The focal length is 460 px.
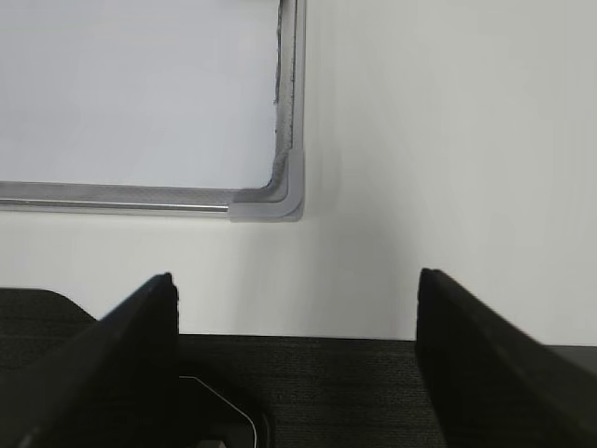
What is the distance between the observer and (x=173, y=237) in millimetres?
299

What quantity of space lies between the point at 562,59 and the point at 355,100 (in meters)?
0.15

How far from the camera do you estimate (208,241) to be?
299mm

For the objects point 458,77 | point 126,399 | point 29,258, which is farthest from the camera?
point 458,77

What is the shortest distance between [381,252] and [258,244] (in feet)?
0.27

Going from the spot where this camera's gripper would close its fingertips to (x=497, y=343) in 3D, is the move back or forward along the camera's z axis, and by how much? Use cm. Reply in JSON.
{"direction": "back", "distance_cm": 3.7}

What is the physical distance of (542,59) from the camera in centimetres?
33.3

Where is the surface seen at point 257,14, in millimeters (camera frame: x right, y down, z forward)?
(-30, -137, 328)

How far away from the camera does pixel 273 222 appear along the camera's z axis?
30.2 centimetres

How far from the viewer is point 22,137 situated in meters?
0.31

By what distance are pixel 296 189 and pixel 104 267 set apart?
0.13 metres

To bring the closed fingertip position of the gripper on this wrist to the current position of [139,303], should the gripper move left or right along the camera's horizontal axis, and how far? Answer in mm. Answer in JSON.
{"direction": "left", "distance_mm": 33}

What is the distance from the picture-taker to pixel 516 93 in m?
0.33

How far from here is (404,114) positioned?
0.32m

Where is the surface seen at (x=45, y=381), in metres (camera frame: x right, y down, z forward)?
(-0.040, 0.027, 0.073)

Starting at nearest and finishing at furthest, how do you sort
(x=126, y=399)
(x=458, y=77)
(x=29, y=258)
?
1. (x=126, y=399)
2. (x=29, y=258)
3. (x=458, y=77)

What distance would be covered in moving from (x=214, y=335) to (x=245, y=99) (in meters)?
0.16

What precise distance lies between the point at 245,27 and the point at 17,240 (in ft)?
0.68

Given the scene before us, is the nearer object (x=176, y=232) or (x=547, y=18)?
(x=176, y=232)

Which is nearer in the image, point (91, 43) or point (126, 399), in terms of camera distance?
point (126, 399)

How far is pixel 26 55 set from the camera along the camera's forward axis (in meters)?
0.32

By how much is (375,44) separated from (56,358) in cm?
30.9

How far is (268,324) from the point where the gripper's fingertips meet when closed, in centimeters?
17.4

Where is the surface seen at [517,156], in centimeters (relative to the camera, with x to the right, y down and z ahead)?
(14.8, -3.5, 31.5)

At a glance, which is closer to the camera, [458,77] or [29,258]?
[29,258]

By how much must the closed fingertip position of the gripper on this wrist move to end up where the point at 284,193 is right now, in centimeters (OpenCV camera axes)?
(-0.9, -3.4, 17.2)

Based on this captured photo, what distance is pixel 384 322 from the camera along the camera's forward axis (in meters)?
0.29
